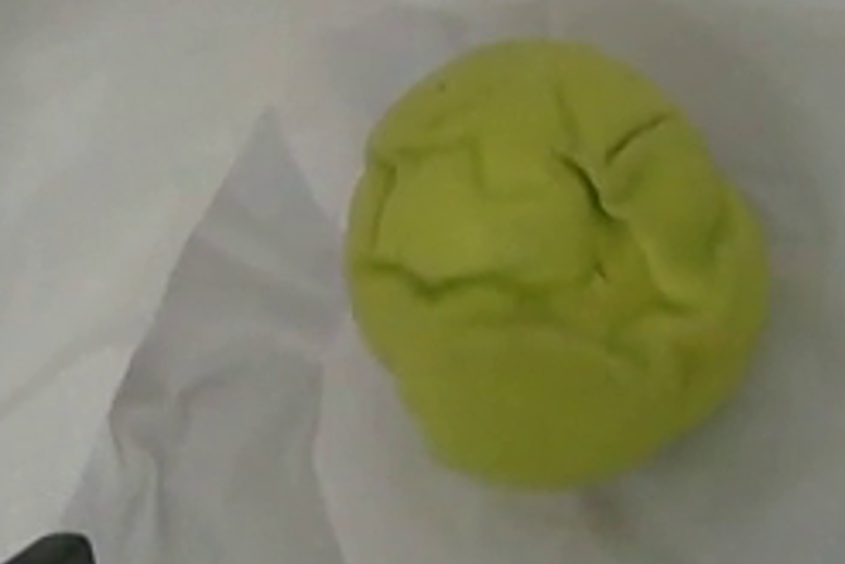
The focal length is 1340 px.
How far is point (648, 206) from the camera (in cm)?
20.6
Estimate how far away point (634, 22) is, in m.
0.276
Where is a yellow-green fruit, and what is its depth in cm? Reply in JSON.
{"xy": [559, 264], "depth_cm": 20.1}
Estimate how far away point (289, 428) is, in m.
0.273
